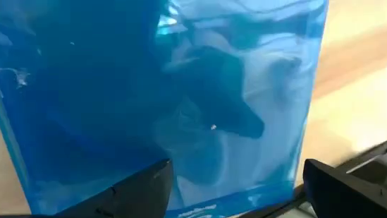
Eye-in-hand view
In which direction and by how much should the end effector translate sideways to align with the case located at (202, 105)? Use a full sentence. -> The off-center distance of the case located at (202, 105) from the gripper centerline is 17 mm left.
